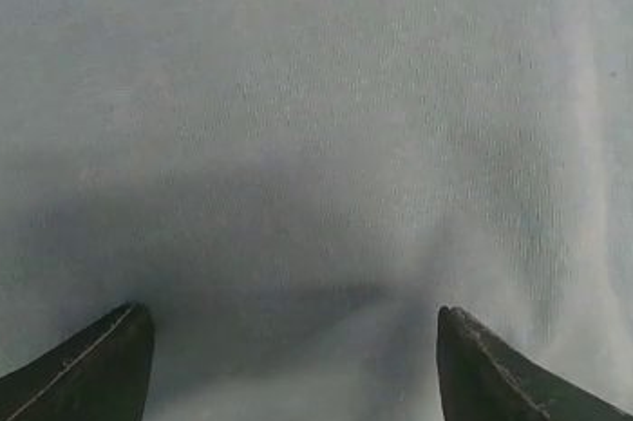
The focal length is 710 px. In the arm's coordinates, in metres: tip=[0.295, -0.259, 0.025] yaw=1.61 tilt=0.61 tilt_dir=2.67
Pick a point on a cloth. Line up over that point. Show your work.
Cloth: at (292, 58)
Going straight down, the gripper lands at: (273, 294)
Offset right in the image: about 0.005 m
Offset up in the image: about 0.053 m
Image right, in the arm's axes = (cos(yaw), sin(yaw)) = (cos(1.61), sin(1.61)) = (-0.039, 0.999)
Image up, in the arm's axes = (-sin(yaw), cos(yaw)) = (-0.999, -0.039)
Move = offset right * image right + offset up * image up = 0.005 * (-0.039, 0.999) + 0.053 * (-0.999, -0.039) = (-0.053, 0.003) m
Target = tip + move = (0.295, -0.259) + (-0.053, 0.003) = (0.242, -0.256) m
Length of the move = sqrt((-0.053)^2 + 0.003^2) = 0.053 m
Lined up to begin with (within 0.02 m)? 0.053 >= 0.02, so no
